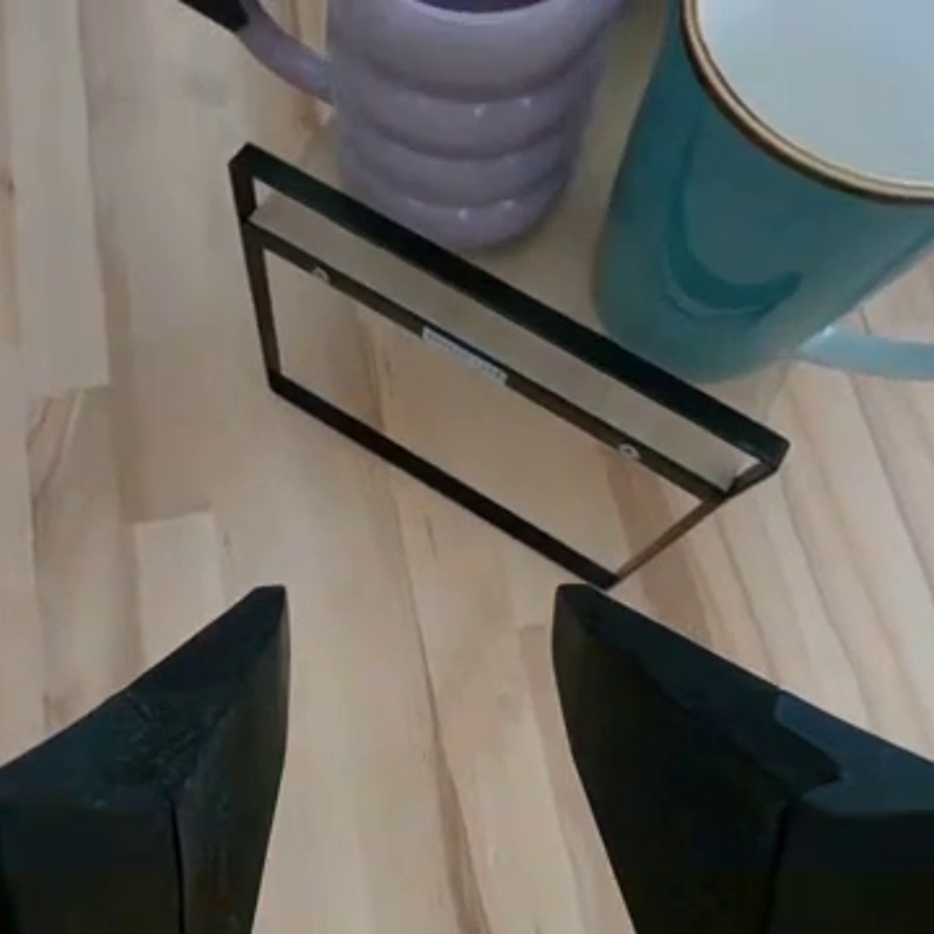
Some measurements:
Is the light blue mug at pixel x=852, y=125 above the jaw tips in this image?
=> yes
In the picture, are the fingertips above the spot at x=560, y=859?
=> yes
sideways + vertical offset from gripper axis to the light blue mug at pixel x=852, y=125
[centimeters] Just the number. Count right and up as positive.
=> (+10.2, +6.3)
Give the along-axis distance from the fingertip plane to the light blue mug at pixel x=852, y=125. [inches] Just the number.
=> 4.2
